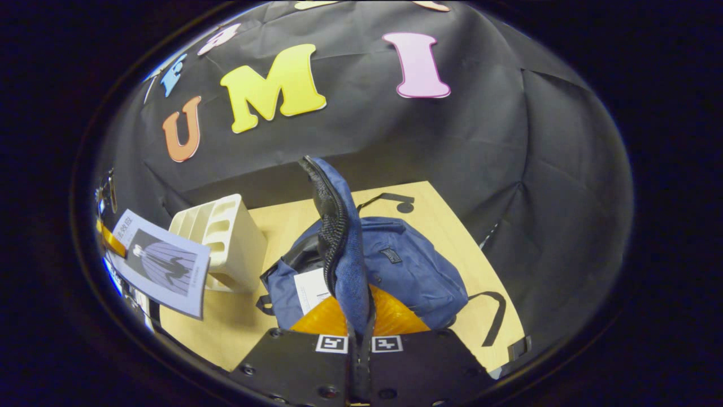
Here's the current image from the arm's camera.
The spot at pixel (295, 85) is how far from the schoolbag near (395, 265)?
Roughly 652 mm

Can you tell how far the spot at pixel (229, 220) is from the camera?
Roughly 382 mm

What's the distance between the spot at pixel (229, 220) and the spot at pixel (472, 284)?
Roughly 611 mm

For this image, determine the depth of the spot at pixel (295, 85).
Roughly 411 mm

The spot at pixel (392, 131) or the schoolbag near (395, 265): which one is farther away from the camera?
The spot at pixel (392, 131)

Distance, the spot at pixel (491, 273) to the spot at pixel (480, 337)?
Roughly 189 mm

